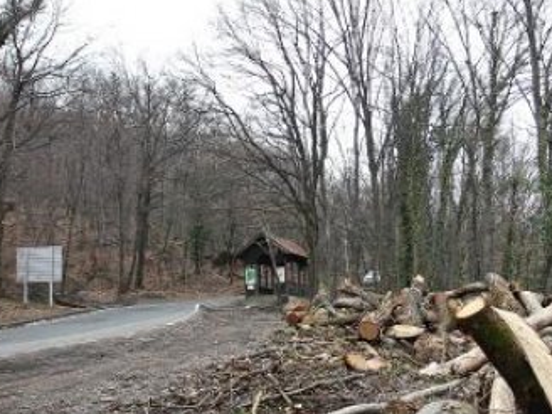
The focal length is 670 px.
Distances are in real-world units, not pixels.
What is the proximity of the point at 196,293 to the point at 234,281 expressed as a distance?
5435 millimetres

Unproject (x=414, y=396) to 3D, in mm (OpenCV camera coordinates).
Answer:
(1234, 1691, 5742)

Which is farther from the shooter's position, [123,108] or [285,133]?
[123,108]

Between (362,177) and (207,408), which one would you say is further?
(362,177)

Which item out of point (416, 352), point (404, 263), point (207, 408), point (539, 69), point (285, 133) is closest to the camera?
point (207, 408)

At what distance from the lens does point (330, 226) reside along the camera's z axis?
31790 millimetres

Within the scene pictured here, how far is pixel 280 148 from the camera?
96.6ft

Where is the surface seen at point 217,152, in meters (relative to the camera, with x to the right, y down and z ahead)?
(-2.20, -2.13, 29.16)

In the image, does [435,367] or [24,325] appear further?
[24,325]

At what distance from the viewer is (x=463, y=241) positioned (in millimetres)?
32978

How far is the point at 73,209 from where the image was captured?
4237 cm

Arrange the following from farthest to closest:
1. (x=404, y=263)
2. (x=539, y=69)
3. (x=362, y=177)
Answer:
(x=362, y=177) > (x=404, y=263) > (x=539, y=69)

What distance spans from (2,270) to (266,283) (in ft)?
50.0

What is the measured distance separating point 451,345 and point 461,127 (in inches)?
783

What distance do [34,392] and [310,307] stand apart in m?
5.70

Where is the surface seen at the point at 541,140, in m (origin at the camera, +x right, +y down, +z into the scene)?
(7.94, -2.05, 19.49)

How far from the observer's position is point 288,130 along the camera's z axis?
29.0 meters

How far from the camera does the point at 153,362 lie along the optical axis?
10.3m

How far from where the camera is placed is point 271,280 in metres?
42.2

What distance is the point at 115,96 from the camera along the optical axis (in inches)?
1587

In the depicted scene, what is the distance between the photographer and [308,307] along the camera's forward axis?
41.2ft

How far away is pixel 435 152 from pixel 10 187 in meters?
24.1

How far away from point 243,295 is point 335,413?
38.6 m
